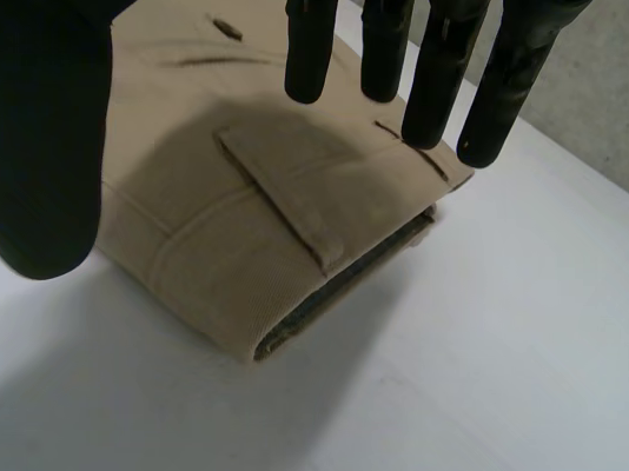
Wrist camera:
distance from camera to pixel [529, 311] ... 358 mm.
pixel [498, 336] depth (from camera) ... 326 mm.
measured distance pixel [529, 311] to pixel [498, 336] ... 50 mm.
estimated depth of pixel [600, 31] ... 543 mm.
